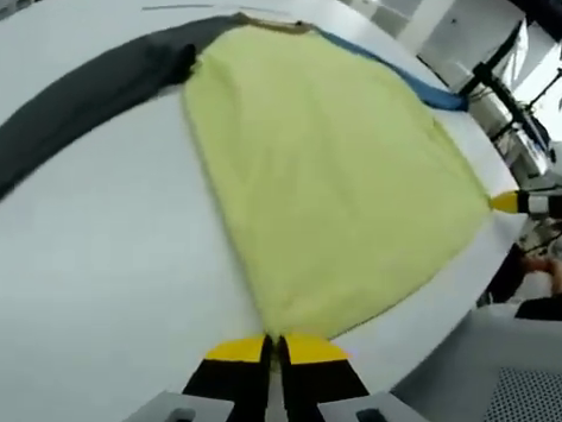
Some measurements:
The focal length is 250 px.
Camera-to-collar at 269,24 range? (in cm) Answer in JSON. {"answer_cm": 31.1}
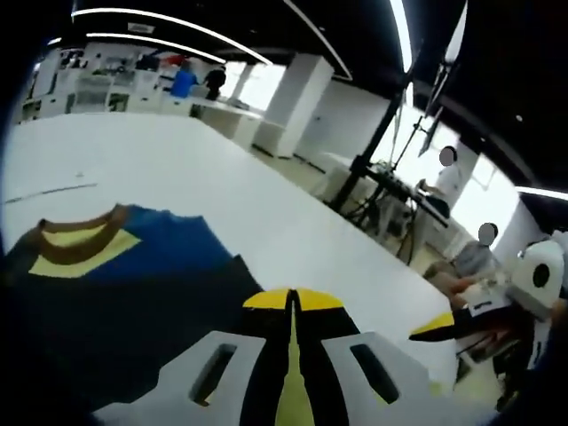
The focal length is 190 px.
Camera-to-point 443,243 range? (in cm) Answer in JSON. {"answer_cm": 321.2}
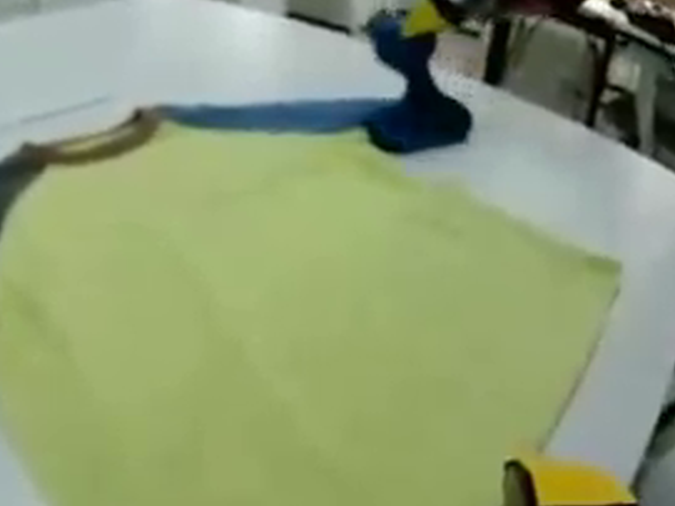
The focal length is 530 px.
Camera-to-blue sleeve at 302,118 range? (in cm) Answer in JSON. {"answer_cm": 50.1}
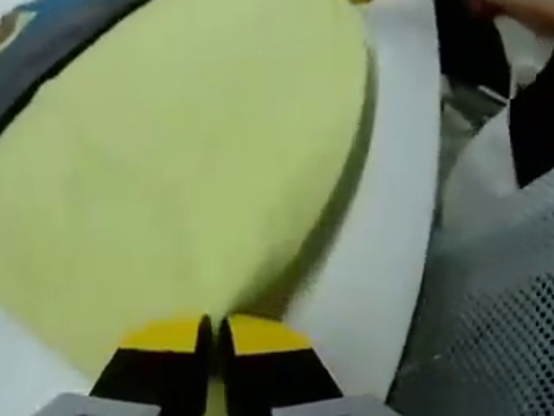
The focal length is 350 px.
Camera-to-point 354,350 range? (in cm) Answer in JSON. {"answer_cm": 14.1}
